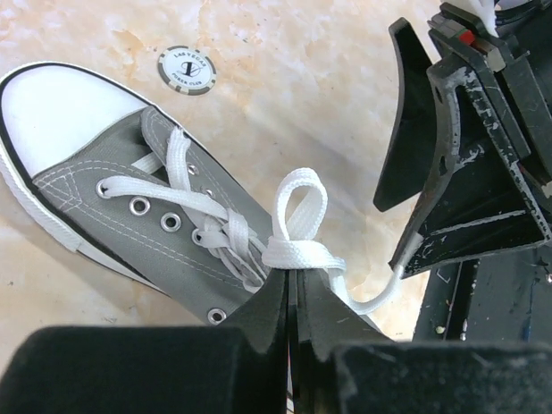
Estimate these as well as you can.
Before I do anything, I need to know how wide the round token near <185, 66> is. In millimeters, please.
approximately 40 millimeters
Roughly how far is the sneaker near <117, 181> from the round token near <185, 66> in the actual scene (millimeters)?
approximately 133 millimeters
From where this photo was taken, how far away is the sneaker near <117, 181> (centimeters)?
approximately 17.1 centimeters
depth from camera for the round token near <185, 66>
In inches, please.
approximately 10.6 inches
